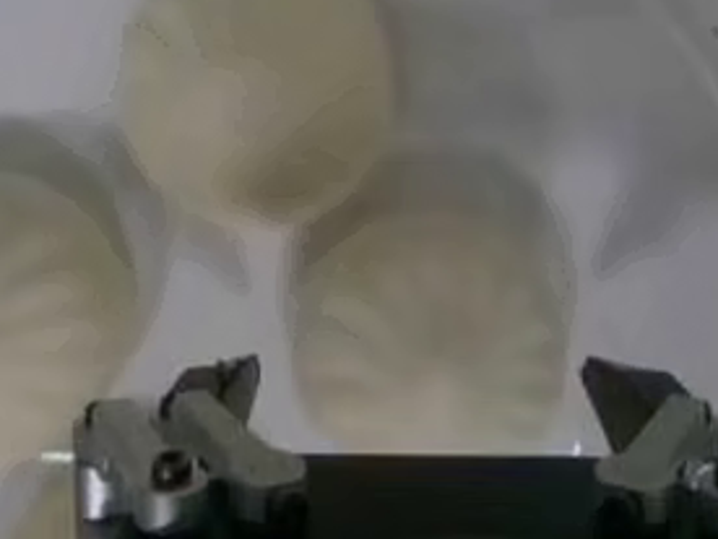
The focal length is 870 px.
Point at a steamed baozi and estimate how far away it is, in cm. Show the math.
Position in the image: (427, 298)
Edges: (295, 333), (565, 333)
Size in pixels = 565 - 295 = 270 px
Real size ~ 8.0 cm
Depth = focal length * real size / size in pixels = 870 * 8.0 / 270 = 25.8 cm
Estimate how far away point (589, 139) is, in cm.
26.4
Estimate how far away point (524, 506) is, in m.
0.15
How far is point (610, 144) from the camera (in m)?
0.26
